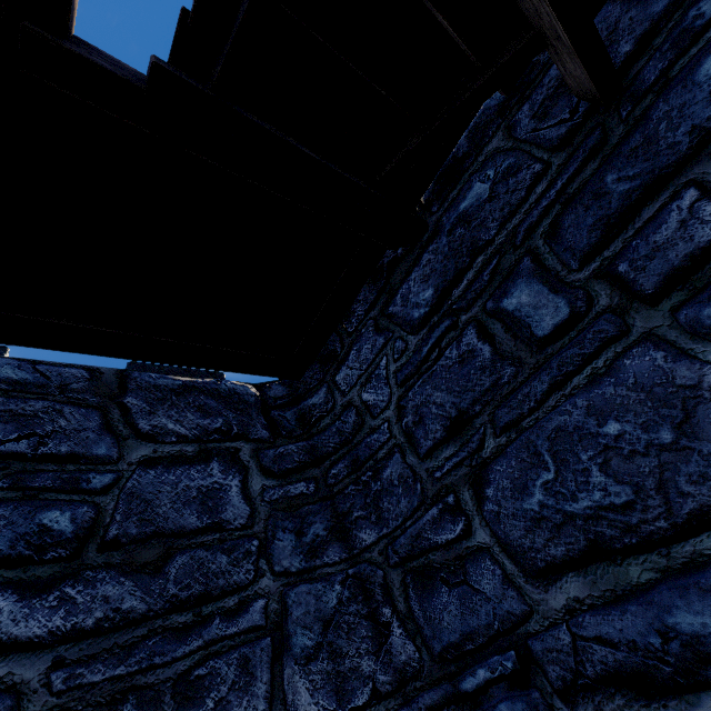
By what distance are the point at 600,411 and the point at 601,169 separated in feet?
3.76

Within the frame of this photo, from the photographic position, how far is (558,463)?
1.65 metres

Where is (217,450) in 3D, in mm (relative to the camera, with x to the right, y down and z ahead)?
(-1011, 694, 2598)

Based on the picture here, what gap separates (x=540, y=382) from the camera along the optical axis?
1.76 m

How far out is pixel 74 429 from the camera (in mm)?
2176

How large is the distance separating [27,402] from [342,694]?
2460mm

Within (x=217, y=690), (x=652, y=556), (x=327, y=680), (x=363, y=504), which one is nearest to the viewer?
(x=652, y=556)

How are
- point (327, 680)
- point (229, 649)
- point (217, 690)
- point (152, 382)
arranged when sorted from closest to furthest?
point (217, 690) → point (229, 649) → point (327, 680) → point (152, 382)

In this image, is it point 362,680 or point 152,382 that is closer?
point 362,680

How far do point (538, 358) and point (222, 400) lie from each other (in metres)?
2.38

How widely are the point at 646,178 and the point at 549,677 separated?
2.21 meters

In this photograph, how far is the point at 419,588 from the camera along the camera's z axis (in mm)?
2113

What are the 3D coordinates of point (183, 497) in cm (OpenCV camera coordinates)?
(-107, 89, 222)

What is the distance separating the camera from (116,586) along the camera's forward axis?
174 cm

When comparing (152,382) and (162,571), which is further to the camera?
(152,382)

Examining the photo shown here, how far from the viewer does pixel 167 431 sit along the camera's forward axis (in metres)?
2.50

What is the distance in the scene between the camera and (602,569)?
146 cm

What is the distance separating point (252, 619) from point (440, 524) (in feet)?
3.79

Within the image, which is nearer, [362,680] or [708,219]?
[708,219]

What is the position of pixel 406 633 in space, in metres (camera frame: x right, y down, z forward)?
(0.29, 1.62, 2.07)

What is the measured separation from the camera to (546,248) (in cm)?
184

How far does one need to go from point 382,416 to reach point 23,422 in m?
2.17

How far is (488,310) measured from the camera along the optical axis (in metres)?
2.04
